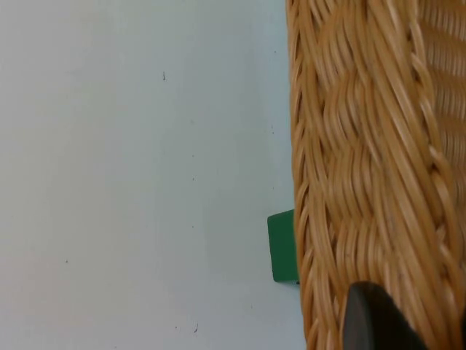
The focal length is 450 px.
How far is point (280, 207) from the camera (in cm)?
37.7
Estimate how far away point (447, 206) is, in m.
0.105
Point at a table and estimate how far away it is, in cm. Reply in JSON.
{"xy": [132, 183], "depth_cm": 30.7}
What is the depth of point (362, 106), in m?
0.121
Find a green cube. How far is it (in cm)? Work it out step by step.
Position in the image: (283, 247)
Endpoints: (280, 213), (285, 282)
Size in pixels = √((285 - 280)² + (282 - 213)²) = 69 px
Real size ≈ 5.3 cm
Distance from the camera = focal length · real size / size in pixels = 450 · 5.3 / 69 = 34.6 cm
